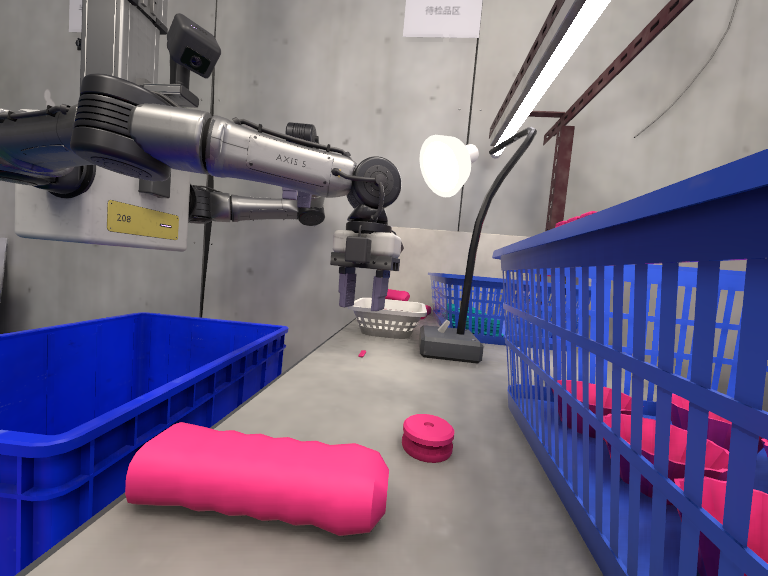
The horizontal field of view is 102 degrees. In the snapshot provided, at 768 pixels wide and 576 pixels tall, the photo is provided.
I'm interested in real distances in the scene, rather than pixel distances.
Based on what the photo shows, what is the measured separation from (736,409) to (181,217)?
43.34 inches

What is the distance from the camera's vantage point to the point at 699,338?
92mm

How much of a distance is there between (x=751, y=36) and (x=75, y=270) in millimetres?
2828

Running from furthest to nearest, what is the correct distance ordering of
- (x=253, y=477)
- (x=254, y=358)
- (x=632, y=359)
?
(x=254, y=358)
(x=253, y=477)
(x=632, y=359)

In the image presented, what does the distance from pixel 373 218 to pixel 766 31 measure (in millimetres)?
1696

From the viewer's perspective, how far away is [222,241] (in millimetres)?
1329

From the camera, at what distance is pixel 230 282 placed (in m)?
1.335

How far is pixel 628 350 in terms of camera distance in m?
0.350

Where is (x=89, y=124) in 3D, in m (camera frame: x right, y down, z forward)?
(-0.339, -0.188, 0.356)

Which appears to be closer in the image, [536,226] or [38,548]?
[38,548]

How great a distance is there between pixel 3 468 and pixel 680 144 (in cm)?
178.9

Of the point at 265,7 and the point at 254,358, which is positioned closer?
the point at 254,358

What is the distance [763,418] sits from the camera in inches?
2.91

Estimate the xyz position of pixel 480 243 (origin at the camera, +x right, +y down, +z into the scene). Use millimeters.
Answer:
(353, -163, 1132)

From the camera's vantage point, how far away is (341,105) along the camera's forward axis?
4.093 ft

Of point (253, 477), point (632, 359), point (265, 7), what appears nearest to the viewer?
point (632, 359)

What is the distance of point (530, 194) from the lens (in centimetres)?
118.9

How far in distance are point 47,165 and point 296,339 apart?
93.3 cm

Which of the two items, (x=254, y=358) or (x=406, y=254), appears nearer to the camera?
(x=254, y=358)

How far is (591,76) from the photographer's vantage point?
3.762 feet

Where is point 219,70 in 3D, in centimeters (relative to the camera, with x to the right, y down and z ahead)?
(-68.6, -90.7, 129.2)

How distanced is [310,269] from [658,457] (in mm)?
1260

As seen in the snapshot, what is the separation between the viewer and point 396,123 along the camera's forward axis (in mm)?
1229
